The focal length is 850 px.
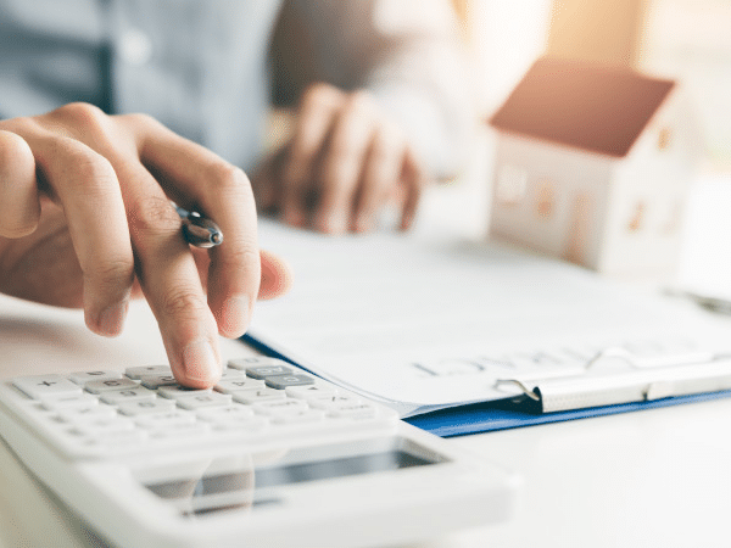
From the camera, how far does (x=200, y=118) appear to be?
1232 mm

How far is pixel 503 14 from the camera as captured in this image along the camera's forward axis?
2369mm

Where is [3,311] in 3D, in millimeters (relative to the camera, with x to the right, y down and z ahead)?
(-232, 24, 546)

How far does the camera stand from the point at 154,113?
3.88 feet

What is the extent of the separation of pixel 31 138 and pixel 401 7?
1.00 metres

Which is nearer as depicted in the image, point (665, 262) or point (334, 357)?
point (334, 357)

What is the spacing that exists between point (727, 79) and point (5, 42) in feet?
18.3

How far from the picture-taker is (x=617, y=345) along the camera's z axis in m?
0.54

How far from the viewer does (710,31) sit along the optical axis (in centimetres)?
556

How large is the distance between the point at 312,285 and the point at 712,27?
18.6 ft

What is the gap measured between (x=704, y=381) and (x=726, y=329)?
0.16 m

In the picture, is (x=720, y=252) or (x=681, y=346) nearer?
(x=681, y=346)

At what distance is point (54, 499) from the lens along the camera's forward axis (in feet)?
1.03

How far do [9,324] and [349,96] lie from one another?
0.56m

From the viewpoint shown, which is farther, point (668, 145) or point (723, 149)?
point (723, 149)

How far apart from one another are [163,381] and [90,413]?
0.05 meters

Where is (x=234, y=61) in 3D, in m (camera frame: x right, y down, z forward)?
(-0.20, -0.32, 1.29)

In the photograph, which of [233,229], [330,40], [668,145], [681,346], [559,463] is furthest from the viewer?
[330,40]

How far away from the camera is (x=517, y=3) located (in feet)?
7.73

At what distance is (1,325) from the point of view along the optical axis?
1.69ft

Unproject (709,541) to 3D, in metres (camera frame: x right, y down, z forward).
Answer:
(0.13, 0.10, 0.31)

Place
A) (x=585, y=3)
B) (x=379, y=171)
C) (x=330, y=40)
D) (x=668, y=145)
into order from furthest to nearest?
(x=585, y=3) > (x=330, y=40) > (x=379, y=171) > (x=668, y=145)

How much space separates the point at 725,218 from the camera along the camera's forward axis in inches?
44.6
